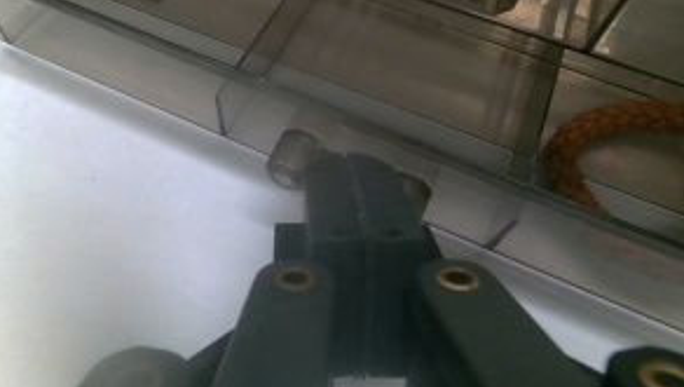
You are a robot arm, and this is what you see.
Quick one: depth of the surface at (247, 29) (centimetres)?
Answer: Around 14.7 cm.
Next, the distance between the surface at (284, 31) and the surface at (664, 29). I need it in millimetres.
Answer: Roughly 93 mm.
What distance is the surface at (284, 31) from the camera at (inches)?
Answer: 5.8 in from the camera.
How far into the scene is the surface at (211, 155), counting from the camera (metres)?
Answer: Close to 0.131 m.
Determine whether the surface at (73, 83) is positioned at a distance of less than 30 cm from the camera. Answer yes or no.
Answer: Yes.
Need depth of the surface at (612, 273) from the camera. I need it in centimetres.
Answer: Its depth is about 9.6 cm.
